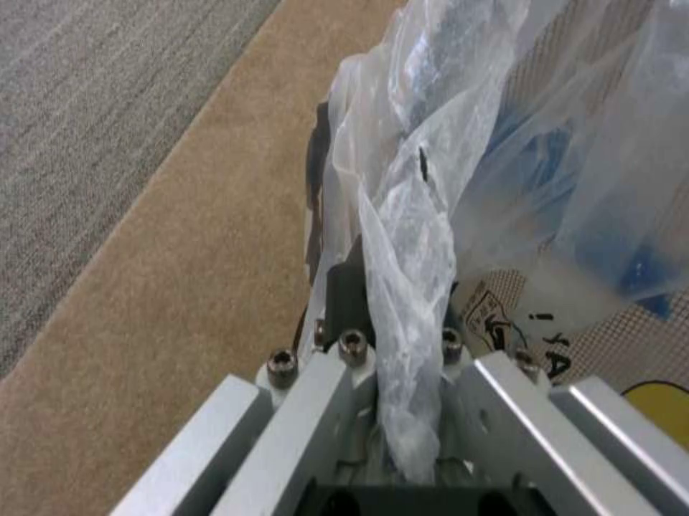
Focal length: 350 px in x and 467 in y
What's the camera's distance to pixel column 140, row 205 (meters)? 0.421 meters from the camera.
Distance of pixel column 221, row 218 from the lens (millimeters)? 427 millimeters from the camera.
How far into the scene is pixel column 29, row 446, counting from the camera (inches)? About 12.0 inches.
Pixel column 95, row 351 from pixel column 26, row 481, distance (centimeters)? ~9.2 centimeters
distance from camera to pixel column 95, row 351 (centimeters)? I'd say 34.5 centimeters.
